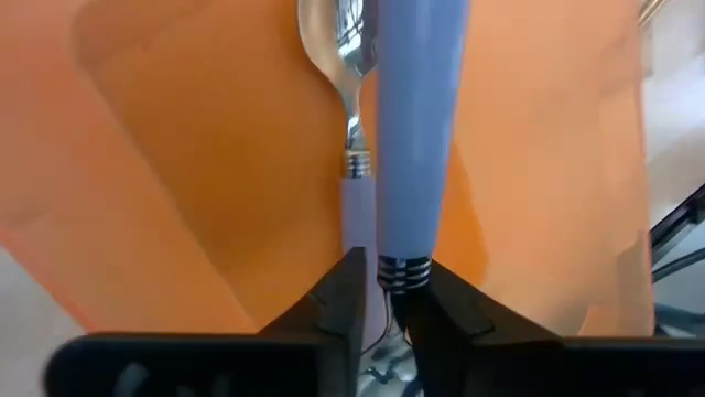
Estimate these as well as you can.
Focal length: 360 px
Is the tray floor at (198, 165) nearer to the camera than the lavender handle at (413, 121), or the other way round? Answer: the lavender handle
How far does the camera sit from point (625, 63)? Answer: 7.1 inches
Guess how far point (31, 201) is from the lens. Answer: 3.8 inches
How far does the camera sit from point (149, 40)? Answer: 3.8 inches
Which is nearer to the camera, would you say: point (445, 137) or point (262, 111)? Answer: point (445, 137)
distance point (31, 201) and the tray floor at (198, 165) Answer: 1.7 inches
